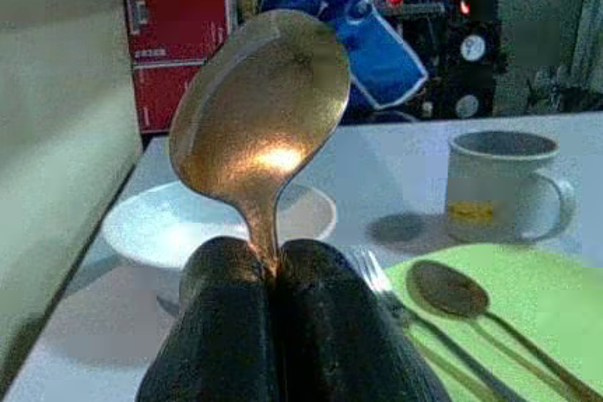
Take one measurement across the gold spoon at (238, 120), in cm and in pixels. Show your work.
Physical size ≈ 3.3 cm
Endpoints: (182, 96), (315, 154)
Size in the image = sqrt((315 - 182)^2 + (154 - 96)^2) = 145 px
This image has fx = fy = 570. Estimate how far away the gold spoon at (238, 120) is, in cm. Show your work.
Depth = focal length * physical size / size in the image = 570 * 3.3 / 145 = 13.0 cm
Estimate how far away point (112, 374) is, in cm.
33.8
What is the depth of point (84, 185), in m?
0.58
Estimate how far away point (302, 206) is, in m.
0.41
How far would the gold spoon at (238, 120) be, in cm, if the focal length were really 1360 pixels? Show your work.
Depth = focal length * physical size / size in the image = 1360 * 3.3 / 145 = 31.0 cm
